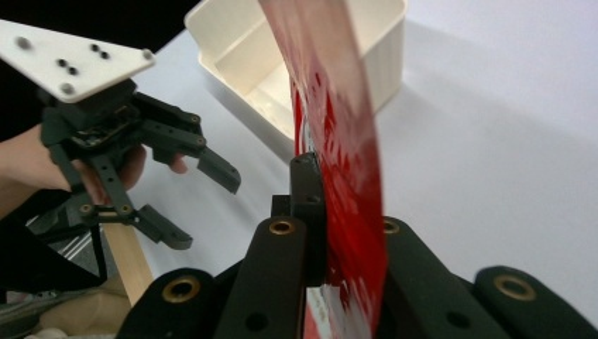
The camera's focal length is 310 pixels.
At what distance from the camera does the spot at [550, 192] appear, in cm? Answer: 22.1
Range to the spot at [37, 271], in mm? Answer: 426
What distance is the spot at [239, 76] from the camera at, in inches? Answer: 14.6
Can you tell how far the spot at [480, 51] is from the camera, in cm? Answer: 30.3
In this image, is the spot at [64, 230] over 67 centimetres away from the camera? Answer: yes
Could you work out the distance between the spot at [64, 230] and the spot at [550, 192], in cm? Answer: 167.2
